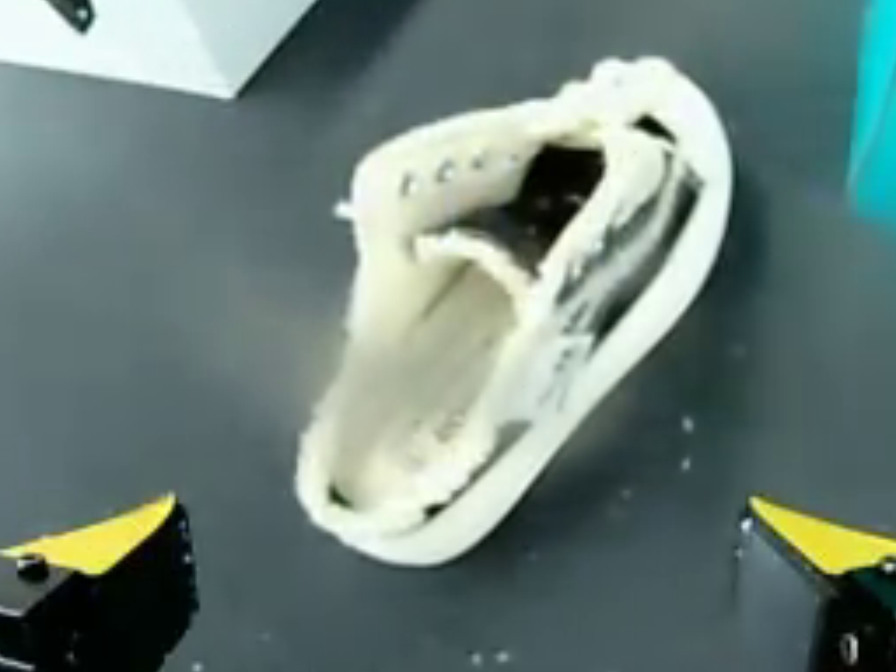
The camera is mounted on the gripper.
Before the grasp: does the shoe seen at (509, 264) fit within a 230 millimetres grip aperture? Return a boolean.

true

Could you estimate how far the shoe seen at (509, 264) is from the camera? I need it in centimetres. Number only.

26.1

